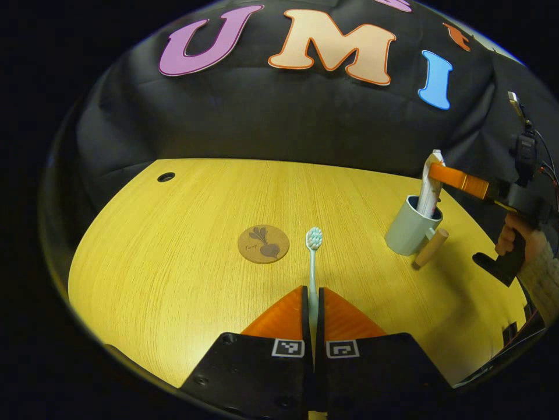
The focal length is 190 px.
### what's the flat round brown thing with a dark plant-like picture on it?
it looks like a round coaster.

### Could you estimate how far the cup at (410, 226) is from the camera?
22.9 cm

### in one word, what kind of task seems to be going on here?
tidying

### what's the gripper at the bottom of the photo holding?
a pale toothbrush

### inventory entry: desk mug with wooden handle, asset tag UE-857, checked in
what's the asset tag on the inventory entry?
the asset tag is UE-857.

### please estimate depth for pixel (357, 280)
22.3 cm

